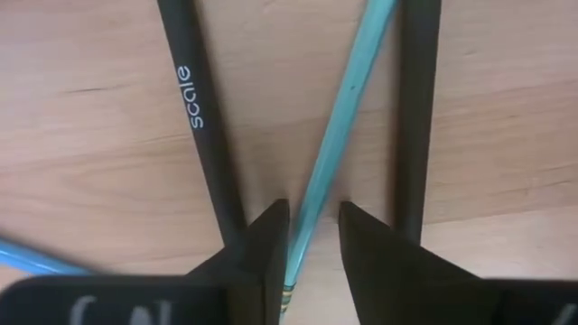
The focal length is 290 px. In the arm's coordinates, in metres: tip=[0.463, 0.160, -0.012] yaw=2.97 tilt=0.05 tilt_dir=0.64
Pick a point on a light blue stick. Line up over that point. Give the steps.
Light blue stick: at (341, 128)
Spot straight below the gripper: (315, 210)
Error right in the picture ≈ 0.007 m
Error up in the picture ≈ 0.033 m
Picture right, in the arm's axes = (cos(yaw), sin(yaw)) = (cos(2.97), sin(2.97)) = (-0.985, 0.171)
Picture up, in the arm's axes = (-sin(yaw), cos(yaw)) = (-0.171, -0.985)
Move = error right × picture right + error up × picture up = 0.007 × (-0.985, 0.171) + 0.033 × (-0.171, -0.985) = (-0.013, -0.031) m
New position = tip + move = (0.463, 0.160) + (-0.013, -0.031) = (0.450, 0.129) m
Length of the move = √((-0.013)² + (-0.031)²) = 0.034 m
Lined up to begin with (within 0.02 m)? 0.034 ≥ 0.02, so no
